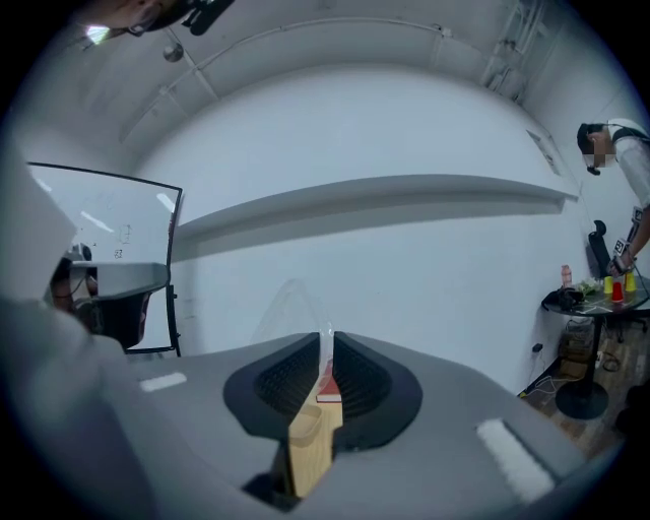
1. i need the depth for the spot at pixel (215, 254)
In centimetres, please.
75.4
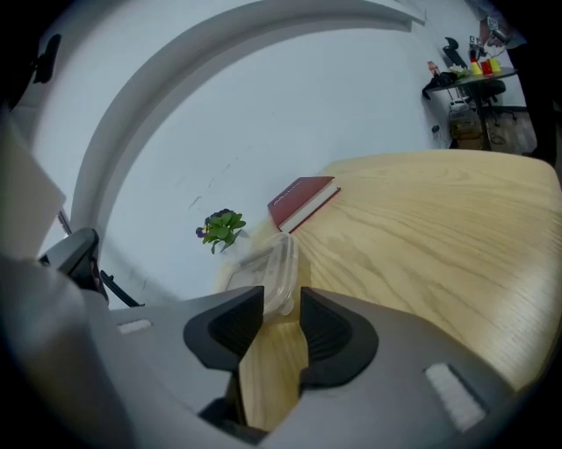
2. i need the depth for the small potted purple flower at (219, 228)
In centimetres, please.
26.5
